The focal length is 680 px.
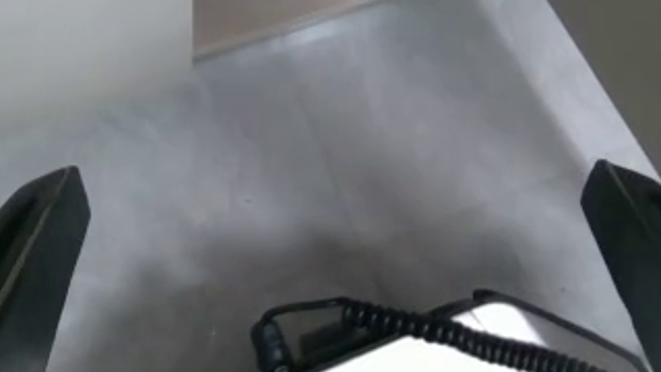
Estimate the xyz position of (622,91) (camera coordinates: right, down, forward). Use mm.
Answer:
(266, -85, 633)

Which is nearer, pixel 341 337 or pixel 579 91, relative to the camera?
pixel 341 337

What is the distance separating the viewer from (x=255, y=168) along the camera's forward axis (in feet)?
2.41

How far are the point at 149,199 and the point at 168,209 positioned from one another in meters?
0.02

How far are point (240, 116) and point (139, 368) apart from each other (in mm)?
291

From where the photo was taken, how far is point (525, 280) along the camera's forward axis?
777 mm

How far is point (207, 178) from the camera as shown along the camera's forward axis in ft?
2.38

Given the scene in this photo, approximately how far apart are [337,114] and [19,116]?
1.118ft

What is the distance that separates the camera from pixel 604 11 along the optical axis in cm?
60.0

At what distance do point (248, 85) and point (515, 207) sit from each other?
33.2 centimetres

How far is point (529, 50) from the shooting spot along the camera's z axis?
2.607 ft

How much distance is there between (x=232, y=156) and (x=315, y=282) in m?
0.17

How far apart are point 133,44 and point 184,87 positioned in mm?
250

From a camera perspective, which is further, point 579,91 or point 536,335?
point 579,91

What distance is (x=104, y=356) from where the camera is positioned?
2.220 ft

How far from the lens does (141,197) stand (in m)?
0.71

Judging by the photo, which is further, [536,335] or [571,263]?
[571,263]

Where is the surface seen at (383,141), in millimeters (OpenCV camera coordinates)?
(56, -49, 758)

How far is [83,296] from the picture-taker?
680 mm

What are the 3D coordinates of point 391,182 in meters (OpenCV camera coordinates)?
(0.066, -0.003, 0.757)

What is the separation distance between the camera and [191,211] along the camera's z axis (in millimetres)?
716
